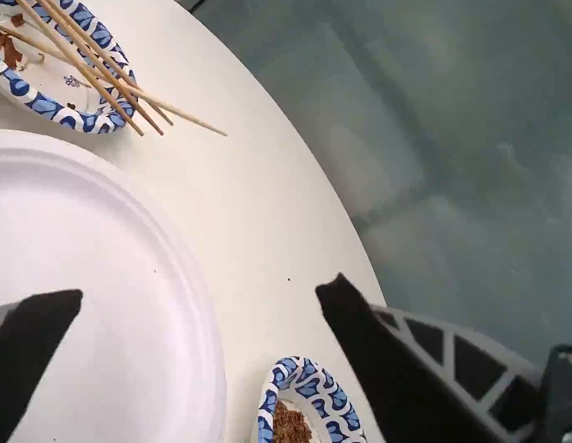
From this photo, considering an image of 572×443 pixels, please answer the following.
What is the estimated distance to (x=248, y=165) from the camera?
60.2 centimetres

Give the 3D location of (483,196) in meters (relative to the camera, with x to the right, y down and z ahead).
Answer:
(0.416, -0.050, 0.879)

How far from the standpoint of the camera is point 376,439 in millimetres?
535

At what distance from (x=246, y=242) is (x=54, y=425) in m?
0.317

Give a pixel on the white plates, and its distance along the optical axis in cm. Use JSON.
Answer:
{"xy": [46, 253], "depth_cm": 22.9}

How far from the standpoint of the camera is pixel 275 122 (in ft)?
2.684

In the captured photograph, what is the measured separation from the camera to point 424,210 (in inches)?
36.70

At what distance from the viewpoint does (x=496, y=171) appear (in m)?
0.870

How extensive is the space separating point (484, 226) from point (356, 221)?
0.274 meters

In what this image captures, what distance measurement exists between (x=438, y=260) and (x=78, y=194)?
810 millimetres

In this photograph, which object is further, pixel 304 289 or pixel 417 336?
pixel 304 289

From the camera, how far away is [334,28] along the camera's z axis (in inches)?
41.62

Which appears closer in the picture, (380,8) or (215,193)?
(215,193)

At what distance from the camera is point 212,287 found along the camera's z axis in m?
0.389

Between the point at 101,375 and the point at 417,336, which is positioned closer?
the point at 417,336

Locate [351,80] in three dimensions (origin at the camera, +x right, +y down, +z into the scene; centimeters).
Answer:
(17.5, -35.8, 102.8)

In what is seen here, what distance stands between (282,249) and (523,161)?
0.590 metres

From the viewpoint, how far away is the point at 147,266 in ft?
0.993
